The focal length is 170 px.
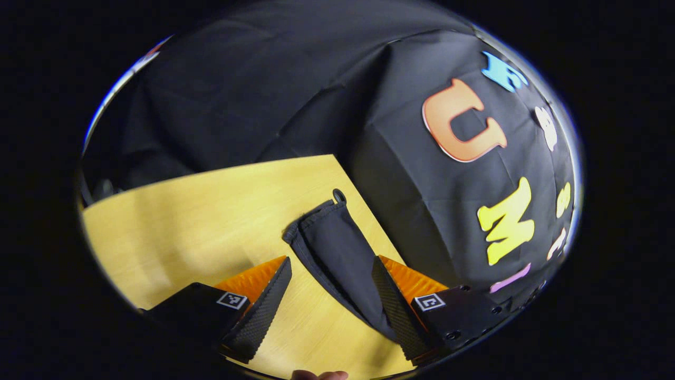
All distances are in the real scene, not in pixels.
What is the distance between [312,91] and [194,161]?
0.572 metres

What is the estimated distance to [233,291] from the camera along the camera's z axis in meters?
0.073

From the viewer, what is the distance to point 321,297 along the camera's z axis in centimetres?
22.9

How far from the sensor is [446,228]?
1.596ft

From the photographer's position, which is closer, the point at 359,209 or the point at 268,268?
the point at 268,268

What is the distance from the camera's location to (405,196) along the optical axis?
525 millimetres

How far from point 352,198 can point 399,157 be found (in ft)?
0.705

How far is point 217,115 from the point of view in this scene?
403 mm

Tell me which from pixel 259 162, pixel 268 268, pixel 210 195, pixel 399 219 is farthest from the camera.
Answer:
pixel 259 162

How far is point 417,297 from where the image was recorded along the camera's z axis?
0.222 ft

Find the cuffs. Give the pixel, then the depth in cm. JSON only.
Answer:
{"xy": [311, 224], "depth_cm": 28.0}

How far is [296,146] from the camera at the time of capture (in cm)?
64.2

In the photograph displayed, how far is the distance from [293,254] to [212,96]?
0.564 meters

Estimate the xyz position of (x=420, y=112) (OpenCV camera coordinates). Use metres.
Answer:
(0.278, -0.308, 0.452)

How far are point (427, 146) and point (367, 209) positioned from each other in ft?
1.049

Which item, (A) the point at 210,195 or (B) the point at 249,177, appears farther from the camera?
(B) the point at 249,177

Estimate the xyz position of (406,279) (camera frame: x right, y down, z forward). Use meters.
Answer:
(0.049, 0.067, 0.096)

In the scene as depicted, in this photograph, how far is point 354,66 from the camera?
0.437 meters
